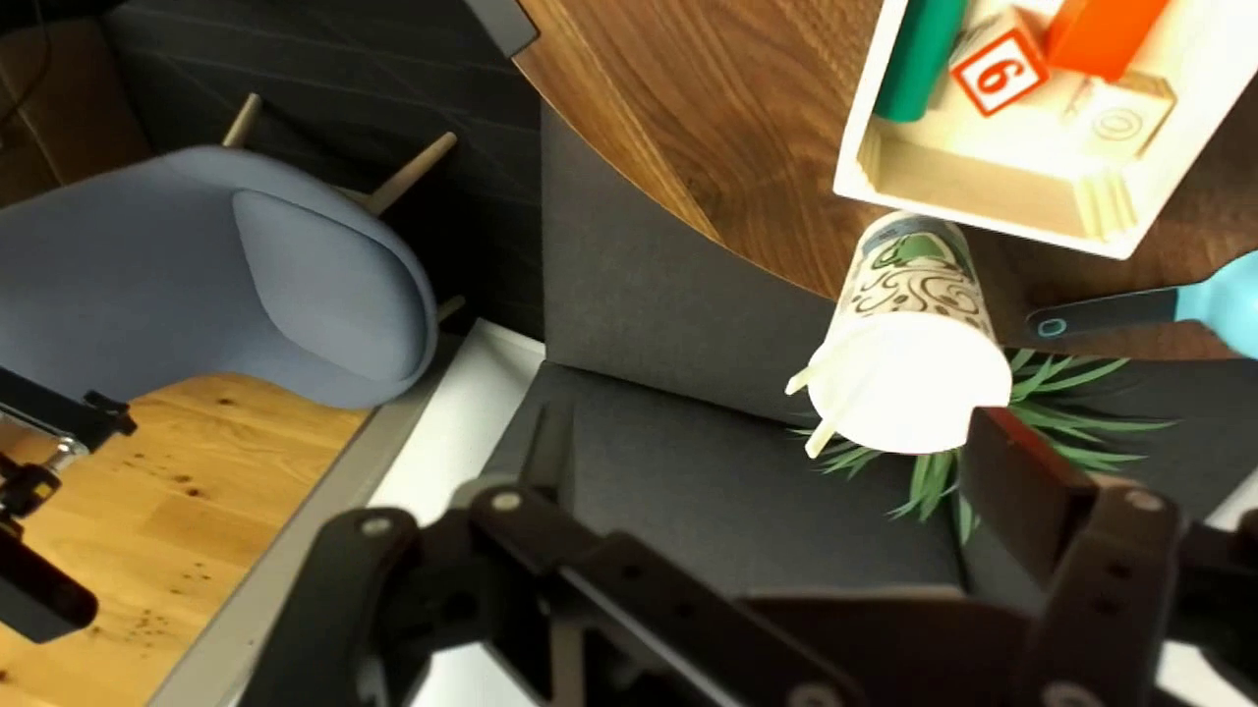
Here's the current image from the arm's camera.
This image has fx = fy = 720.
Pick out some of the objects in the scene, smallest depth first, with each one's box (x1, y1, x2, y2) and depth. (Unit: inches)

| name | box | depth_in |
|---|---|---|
| wooden block | [949, 6, 1049, 117] | 12.1 |
| wooden block | [1063, 72, 1176, 162] | 12.3 |
| white paper cup | [787, 212, 1012, 457] | 12.5 |
| wooden box | [833, 0, 1258, 259] | 13.8 |
| blue spoon | [1027, 251, 1258, 358] | 14.1 |
| green plant | [821, 350, 1174, 542] | 37.5 |
| gray chair | [0, 146, 436, 408] | 59.7 |

